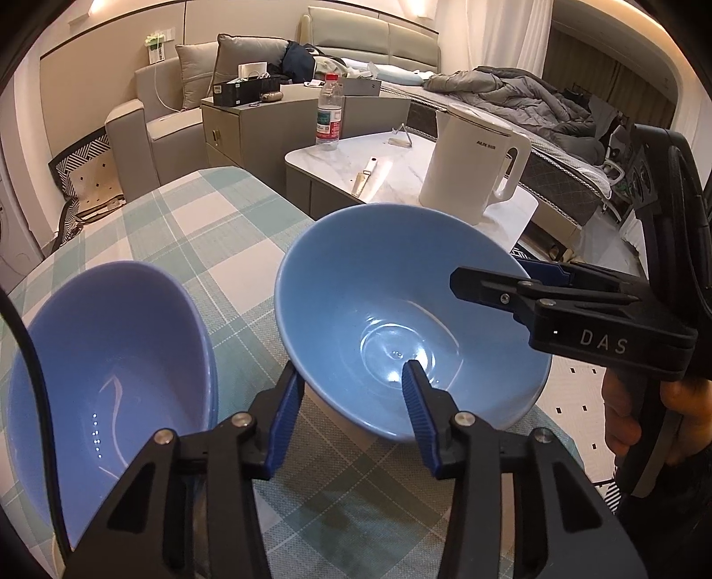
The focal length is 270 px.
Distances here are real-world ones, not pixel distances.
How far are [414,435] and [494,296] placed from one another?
8.1cm

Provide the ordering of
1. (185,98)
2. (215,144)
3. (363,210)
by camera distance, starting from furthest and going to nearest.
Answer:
(185,98) > (215,144) > (363,210)

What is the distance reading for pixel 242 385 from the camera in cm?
18.3

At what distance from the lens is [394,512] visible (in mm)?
136

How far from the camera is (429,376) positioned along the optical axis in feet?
0.619

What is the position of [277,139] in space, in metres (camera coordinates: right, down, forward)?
(-0.219, -0.443, 0.663)

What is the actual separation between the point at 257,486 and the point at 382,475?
8.3 cm

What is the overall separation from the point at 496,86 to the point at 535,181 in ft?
3.375

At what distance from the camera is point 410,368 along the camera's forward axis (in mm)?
109

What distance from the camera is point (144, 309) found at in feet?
0.448

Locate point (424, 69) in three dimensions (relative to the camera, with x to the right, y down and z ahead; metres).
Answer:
(0.785, -2.529, 2.201)

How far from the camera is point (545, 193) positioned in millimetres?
1003

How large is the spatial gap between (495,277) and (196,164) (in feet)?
4.478

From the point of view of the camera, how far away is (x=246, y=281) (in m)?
0.245

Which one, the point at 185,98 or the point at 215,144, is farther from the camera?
the point at 185,98

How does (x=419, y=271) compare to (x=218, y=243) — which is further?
(x=218, y=243)

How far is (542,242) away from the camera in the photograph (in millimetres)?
1215

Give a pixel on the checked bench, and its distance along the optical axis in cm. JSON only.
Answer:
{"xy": [214, 232], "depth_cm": 28.6}
